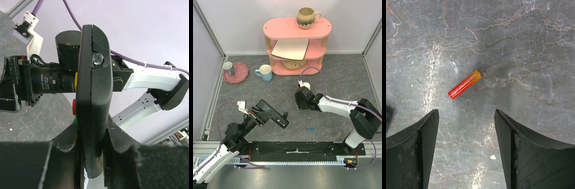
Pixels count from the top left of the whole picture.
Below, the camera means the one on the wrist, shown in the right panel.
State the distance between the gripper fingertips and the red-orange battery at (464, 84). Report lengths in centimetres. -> 3.5 centimeters
